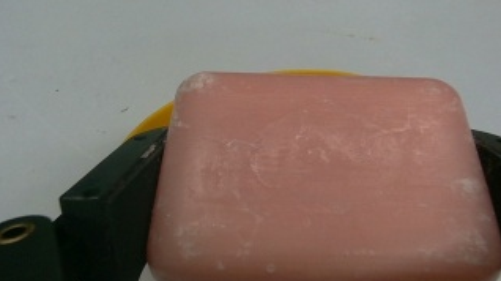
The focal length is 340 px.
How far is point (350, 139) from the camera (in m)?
0.079
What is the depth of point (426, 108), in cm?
8.3
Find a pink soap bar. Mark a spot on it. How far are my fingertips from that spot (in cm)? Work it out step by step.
Where the fingertips would meet: at (309, 149), depth: about 11.4 cm
Pink soap bar: at (323, 193), depth: about 7.3 cm
Ahead = object depth - fingertip depth = 7.3 - 11.4 = -4.1 cm
Right of the fingertips: about 0.0 cm
Down from the fingertips: about 0.7 cm
Total distance = sqrt(ahead^2 + right^2 + down^2) = sqrt((-4.1)^2 + 0.0^2 + 0.7^2) = 4.2 cm
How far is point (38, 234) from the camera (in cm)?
6.0
